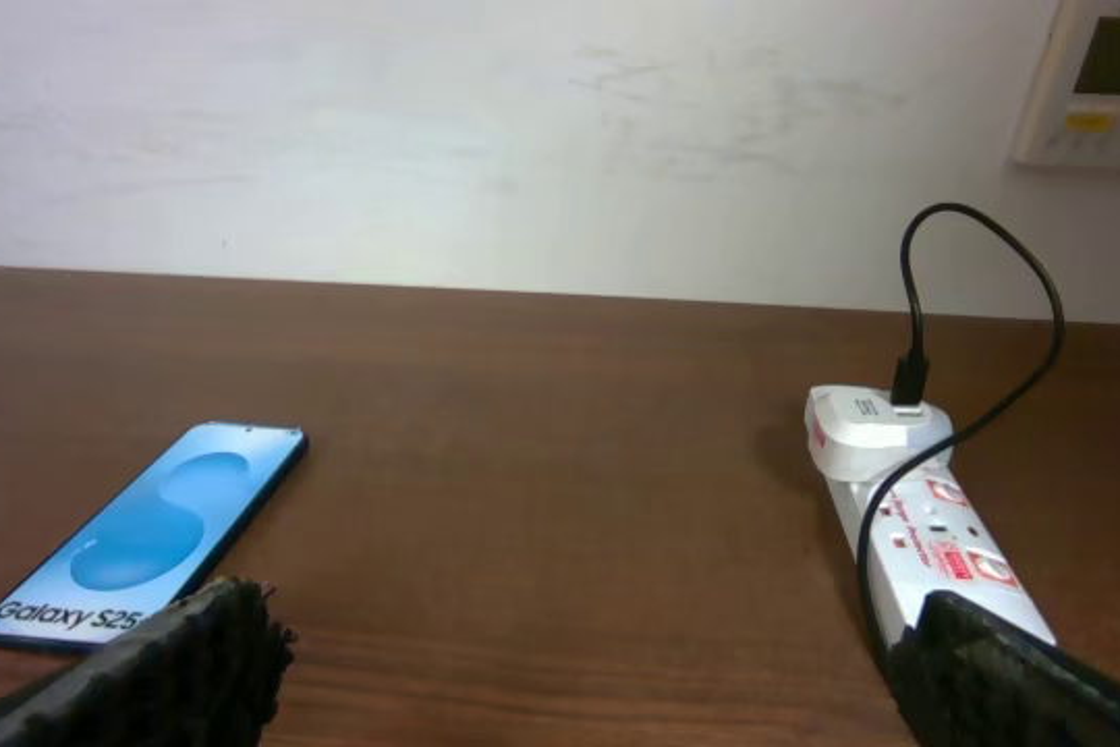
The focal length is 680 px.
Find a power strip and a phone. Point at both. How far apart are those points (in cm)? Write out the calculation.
Power strip: pixel (936, 550), depth: about 31.4 cm
Phone: pixel (137, 559), depth: about 31.3 cm
Gap in the image plane: about 37.5 cm
Depth gap = 31.4 - 31.3 = 0.1 cm
Straight-line distance = sqrt(gap in the image plane^2 + depth gap^2) = sqrt(37.5^2 + 0.1^2) = 37.5 cm
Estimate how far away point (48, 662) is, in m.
0.271
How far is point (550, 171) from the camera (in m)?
0.575
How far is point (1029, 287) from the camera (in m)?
0.609
